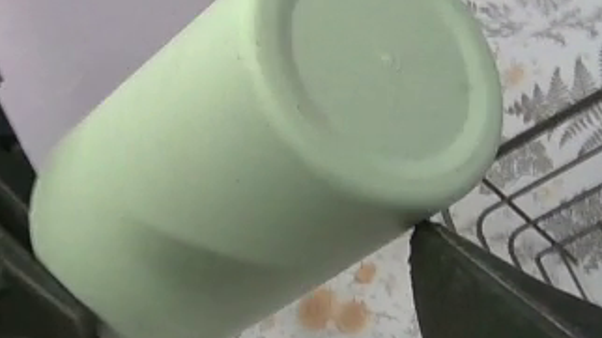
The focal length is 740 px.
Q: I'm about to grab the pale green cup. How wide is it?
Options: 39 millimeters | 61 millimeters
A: 61 millimeters
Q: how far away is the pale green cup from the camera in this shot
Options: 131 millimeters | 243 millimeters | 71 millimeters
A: 131 millimeters
